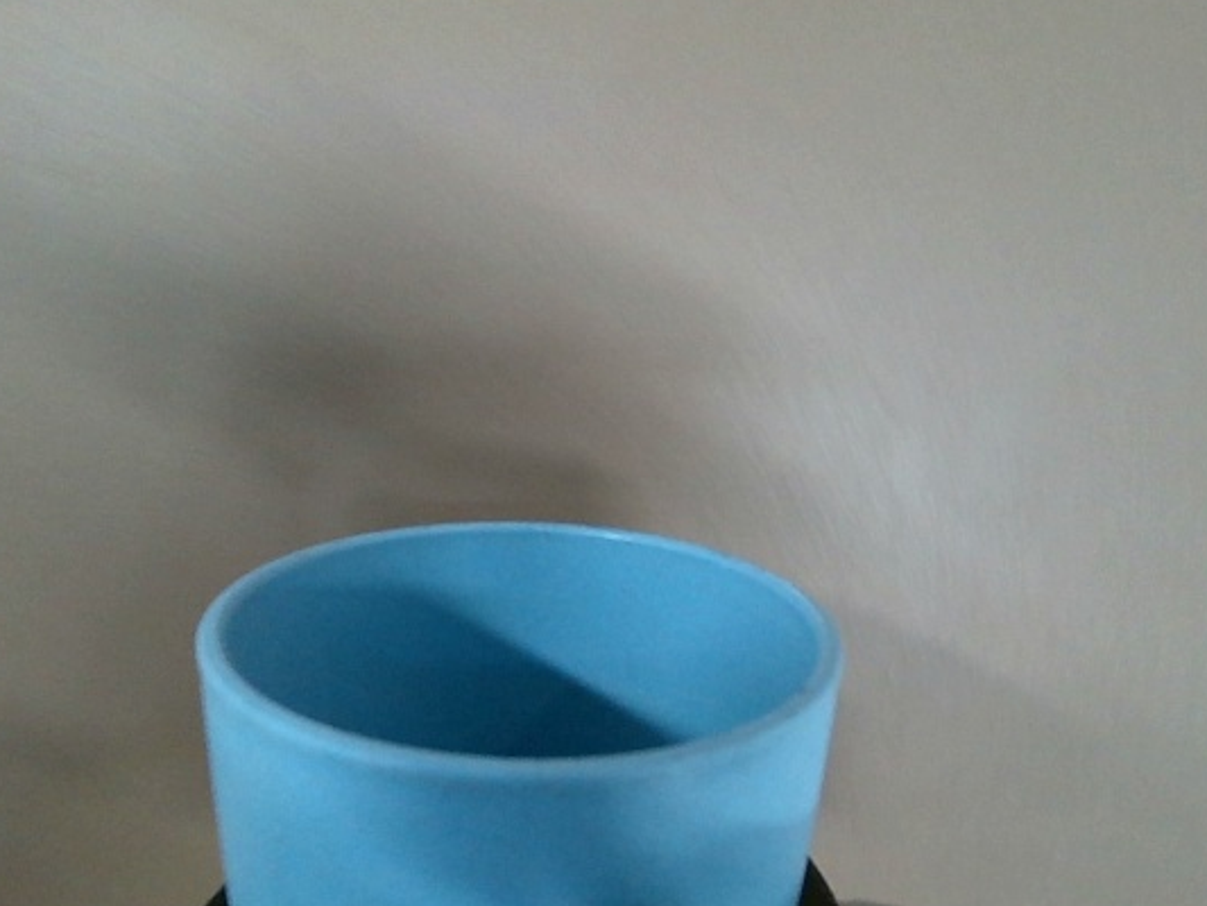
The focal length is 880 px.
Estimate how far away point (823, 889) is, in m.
0.12
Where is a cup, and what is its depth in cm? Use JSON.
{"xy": [463, 841], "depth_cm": 8.1}
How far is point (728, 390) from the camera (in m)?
0.18
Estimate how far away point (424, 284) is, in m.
0.18
